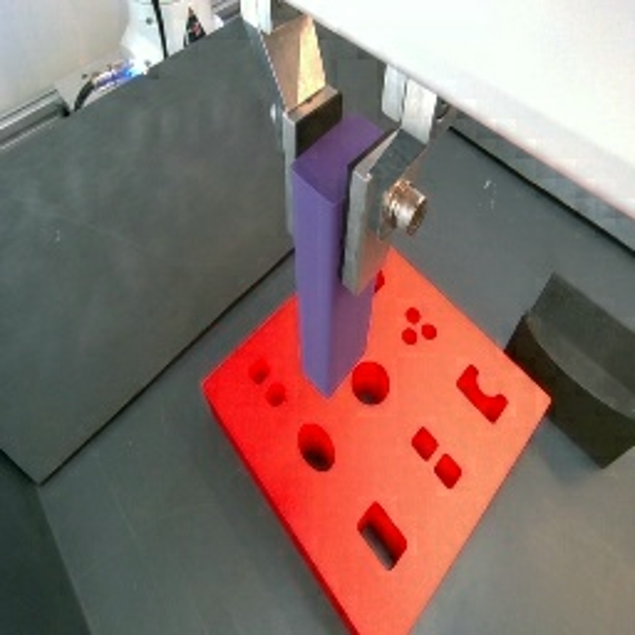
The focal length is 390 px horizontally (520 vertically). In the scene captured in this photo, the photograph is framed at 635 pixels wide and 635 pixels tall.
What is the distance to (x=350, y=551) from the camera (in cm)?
29.7

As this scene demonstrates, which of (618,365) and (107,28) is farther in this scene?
(107,28)

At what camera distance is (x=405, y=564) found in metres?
0.293

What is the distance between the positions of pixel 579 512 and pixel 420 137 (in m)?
0.370

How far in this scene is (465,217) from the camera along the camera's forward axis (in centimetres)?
52.1

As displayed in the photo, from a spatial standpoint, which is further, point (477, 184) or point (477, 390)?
point (477, 184)

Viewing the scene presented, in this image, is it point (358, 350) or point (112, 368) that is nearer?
point (358, 350)

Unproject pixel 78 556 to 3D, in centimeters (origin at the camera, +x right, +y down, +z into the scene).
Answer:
(-20.9, 16.0, 34.7)

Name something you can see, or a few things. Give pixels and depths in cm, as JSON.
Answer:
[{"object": "red block", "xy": [375, 460], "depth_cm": 32.8}]

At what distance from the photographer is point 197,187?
1.397ft

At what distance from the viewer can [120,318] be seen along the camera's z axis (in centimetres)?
39.3

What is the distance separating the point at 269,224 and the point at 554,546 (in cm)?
38.3

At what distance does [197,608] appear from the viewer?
32.6 cm

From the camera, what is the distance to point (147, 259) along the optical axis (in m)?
0.404

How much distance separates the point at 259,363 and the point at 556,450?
0.298 meters

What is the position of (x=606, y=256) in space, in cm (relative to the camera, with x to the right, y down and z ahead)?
(37.4, -6.0, 48.6)

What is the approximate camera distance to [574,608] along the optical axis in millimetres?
319

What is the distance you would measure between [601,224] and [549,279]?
0.456 ft
